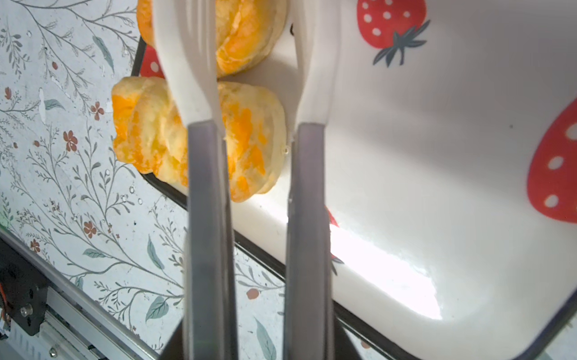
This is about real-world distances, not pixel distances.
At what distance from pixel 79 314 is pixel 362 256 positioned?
28.9 cm

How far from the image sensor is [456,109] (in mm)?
154

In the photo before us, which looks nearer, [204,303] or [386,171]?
[204,303]

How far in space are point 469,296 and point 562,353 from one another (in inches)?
1.77

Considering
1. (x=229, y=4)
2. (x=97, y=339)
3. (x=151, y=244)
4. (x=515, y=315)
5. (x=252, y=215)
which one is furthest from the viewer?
(x=97, y=339)

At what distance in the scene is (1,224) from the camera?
1.046ft

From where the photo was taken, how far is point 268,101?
6.05 inches

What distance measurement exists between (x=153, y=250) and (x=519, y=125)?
9.90 inches

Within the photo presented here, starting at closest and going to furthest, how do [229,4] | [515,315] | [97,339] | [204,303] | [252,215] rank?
[204,303] → [229,4] → [515,315] → [252,215] → [97,339]

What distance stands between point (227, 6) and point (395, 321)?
0.182 metres

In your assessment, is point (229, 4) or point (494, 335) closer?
point (229, 4)

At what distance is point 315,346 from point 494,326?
0.141 meters

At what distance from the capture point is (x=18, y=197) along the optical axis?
0.977 feet

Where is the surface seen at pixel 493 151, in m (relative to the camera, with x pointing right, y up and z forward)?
(0.097, 0.014, 0.153)

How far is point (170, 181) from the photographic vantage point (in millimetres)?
174

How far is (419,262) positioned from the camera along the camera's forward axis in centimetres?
17.7

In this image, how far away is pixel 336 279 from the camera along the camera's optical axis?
193 mm

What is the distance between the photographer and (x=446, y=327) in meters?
0.178

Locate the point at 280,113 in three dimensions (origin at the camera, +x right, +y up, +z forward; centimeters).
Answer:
(-0.5, 3.5, 16.2)

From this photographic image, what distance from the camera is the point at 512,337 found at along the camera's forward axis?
162 mm

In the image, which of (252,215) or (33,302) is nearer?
(252,215)

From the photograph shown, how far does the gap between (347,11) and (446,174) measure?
94 mm

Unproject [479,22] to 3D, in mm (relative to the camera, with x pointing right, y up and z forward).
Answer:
(88, 69, 142)
